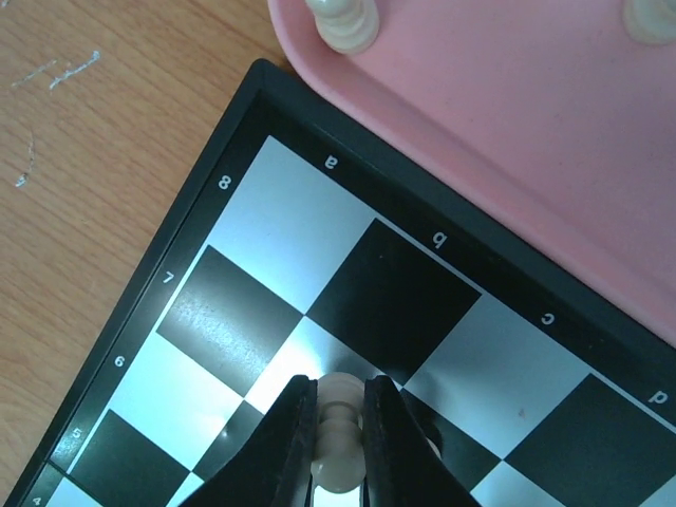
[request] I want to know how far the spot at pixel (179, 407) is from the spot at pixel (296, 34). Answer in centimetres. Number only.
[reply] 10.7
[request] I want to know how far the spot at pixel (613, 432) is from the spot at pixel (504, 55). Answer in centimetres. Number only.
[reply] 9.6
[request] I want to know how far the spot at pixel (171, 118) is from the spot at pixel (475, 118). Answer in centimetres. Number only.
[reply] 8.6
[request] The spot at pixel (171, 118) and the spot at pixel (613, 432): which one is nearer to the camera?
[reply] spot at pixel (613, 432)
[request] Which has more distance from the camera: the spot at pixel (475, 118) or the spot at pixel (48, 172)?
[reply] spot at pixel (48, 172)
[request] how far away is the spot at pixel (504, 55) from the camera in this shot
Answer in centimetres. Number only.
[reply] 10.1
